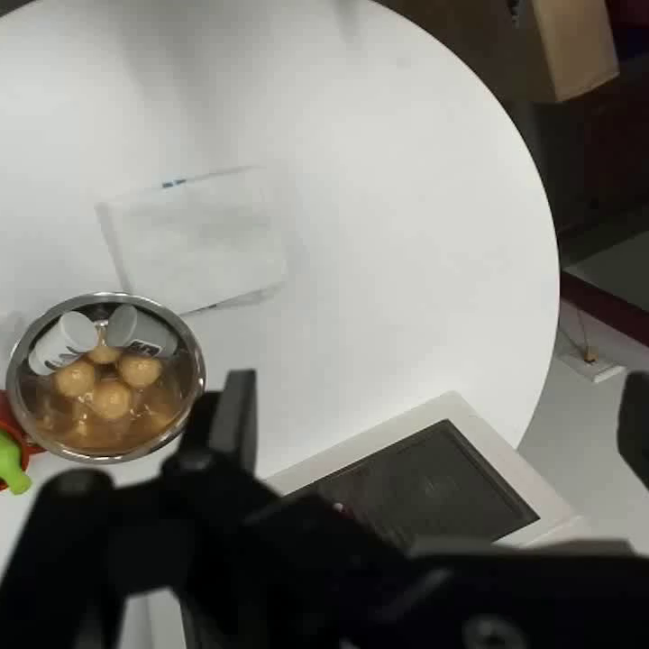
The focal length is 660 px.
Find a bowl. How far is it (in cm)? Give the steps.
Location: (95, 305)
Opposite edges: (5, 378), (205, 378)
Size in the image = 205 − 5 = 200 px
True size ≈ 19.4 cm
Depth = focal length × true size ÷ size in the image = 660 × 19.4 ÷ 200 = 64.0 cm
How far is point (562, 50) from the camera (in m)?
1.099
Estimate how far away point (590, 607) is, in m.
0.087
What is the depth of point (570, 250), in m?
1.633
